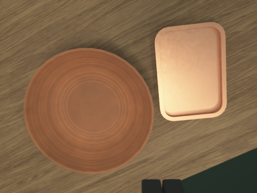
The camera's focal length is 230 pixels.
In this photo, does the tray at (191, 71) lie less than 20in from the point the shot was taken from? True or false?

True.

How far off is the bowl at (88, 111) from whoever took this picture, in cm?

35.7cm.

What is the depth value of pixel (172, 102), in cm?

35.2cm.

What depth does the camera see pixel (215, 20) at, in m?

0.328m.

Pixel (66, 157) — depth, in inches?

13.7in.

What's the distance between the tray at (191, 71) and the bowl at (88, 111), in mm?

165mm.

